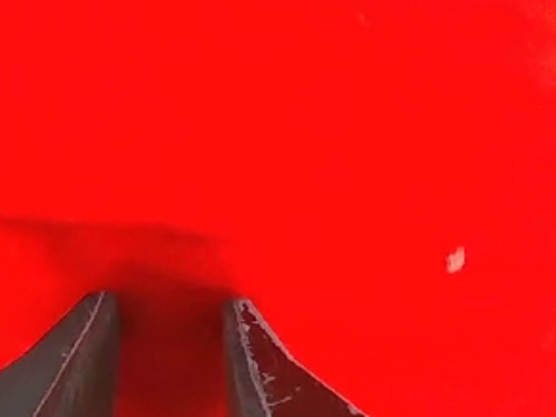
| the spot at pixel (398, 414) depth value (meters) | 0.152 |
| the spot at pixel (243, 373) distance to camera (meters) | 0.103 |
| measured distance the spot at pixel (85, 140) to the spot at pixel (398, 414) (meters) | 0.082 |
